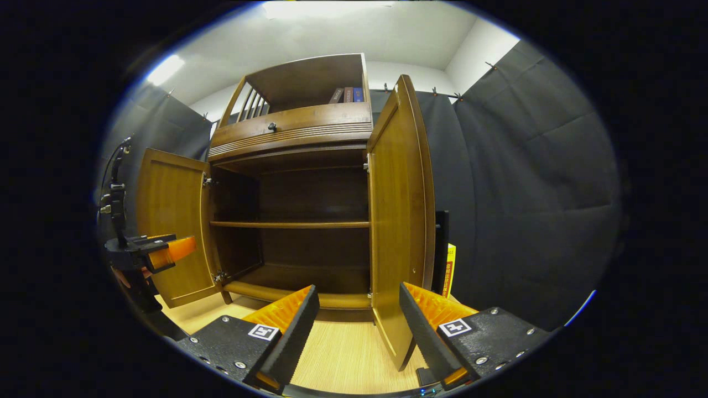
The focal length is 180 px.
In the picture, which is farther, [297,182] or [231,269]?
[297,182]

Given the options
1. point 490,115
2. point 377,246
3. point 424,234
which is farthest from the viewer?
point 490,115

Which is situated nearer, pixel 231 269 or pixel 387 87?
pixel 231 269

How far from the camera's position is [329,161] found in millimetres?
611

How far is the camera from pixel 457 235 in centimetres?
93.3

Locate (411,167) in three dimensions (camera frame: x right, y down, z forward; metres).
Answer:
(0.060, -0.043, 0.179)

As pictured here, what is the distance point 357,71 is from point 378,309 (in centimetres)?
105.4

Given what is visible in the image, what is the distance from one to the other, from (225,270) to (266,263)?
0.290 m

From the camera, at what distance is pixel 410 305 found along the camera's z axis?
0.346 ft

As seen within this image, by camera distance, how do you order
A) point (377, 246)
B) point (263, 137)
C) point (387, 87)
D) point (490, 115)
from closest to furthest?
point (377, 246) < point (263, 137) < point (490, 115) < point (387, 87)

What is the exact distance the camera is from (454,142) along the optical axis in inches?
38.39

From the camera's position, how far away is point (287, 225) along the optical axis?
1.485 feet

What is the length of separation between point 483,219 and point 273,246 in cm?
120.3

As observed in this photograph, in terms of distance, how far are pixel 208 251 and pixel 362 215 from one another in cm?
64.9

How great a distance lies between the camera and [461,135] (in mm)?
974

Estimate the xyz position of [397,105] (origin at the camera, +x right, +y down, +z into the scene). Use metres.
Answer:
(0.056, -0.146, 0.196)

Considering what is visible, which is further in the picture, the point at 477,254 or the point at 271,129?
the point at 477,254

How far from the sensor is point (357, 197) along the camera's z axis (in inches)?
30.08

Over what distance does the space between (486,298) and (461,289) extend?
211 mm

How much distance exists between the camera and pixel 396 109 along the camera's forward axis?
209 mm

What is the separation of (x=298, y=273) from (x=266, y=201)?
1.370ft

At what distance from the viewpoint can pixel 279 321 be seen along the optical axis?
3.16 inches

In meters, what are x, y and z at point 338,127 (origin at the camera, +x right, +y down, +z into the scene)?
(-0.048, -0.242, 0.454)
